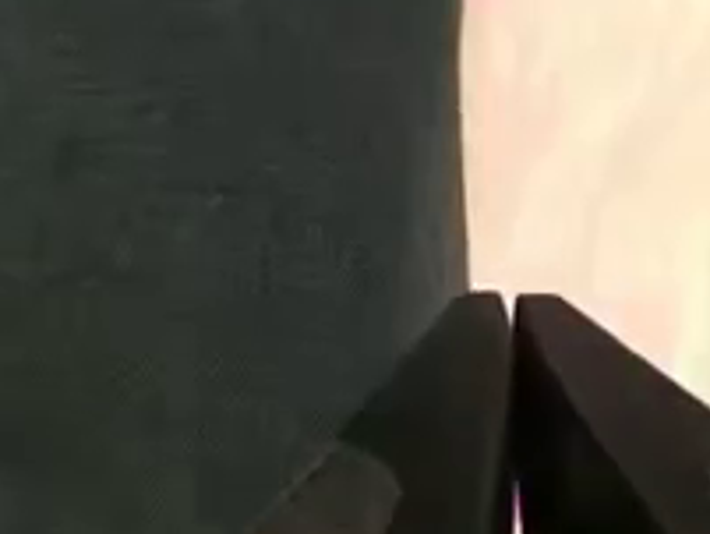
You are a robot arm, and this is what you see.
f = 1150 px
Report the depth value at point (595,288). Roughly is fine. Around 26 cm.
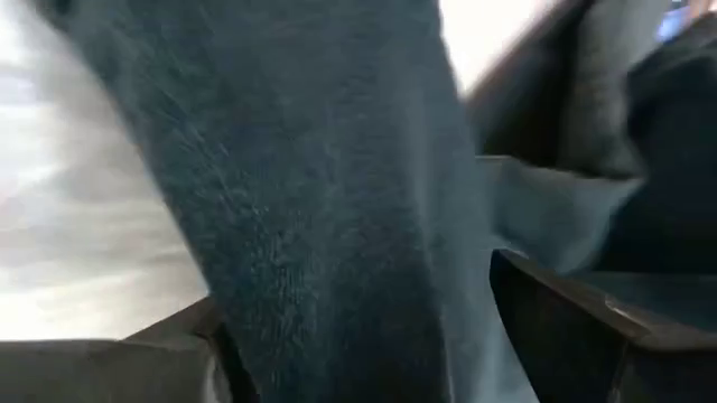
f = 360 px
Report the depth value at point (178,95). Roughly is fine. Around 9 cm.
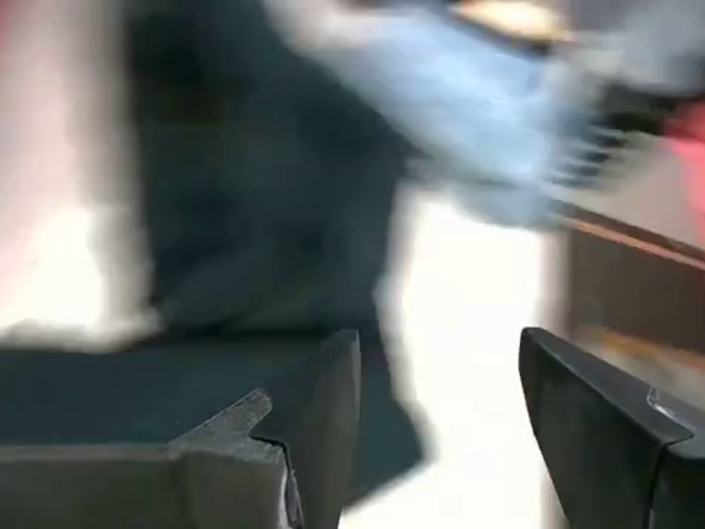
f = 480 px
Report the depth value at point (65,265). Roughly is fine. Around 43 cm.
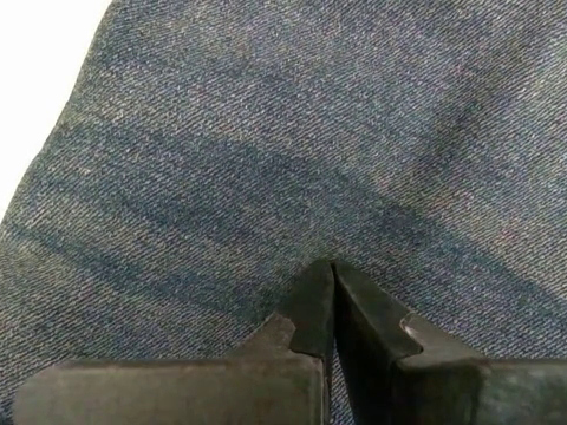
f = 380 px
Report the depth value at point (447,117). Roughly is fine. Around 11 cm.
